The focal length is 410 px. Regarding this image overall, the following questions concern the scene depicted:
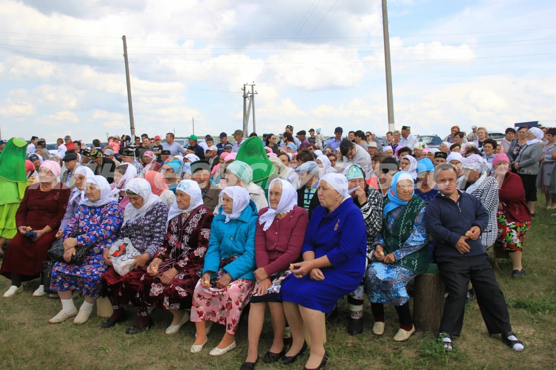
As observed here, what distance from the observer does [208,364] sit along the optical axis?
3.60 meters

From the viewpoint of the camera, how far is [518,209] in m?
5.21

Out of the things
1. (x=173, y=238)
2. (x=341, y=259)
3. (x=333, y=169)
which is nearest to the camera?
(x=341, y=259)

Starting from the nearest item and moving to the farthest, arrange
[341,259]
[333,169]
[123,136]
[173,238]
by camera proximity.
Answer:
[341,259]
[173,238]
[333,169]
[123,136]

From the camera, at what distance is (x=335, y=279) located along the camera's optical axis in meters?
3.49

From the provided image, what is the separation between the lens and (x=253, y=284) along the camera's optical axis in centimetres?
400

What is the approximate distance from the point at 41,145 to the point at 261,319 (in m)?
11.8

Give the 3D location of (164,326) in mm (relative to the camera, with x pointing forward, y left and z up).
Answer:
(4395, 1208, -1503)

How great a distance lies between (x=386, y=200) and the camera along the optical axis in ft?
13.9

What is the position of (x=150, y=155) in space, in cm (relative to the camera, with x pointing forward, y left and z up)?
(860, 265, 62)

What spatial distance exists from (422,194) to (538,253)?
8.56 feet

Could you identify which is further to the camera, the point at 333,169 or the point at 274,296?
the point at 333,169

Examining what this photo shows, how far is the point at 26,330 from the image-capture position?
14.6ft

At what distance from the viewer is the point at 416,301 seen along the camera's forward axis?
3863mm

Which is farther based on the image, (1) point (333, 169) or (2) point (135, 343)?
(1) point (333, 169)

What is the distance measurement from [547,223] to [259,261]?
254 inches

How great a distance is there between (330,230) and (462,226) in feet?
3.91

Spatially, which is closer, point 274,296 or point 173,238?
point 274,296

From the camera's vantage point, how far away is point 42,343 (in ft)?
13.3

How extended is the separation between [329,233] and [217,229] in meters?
1.17

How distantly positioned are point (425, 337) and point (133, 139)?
19554 mm

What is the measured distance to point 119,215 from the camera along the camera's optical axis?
4.86m

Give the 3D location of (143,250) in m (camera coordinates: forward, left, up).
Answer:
(4.57, 1.49, -0.72)
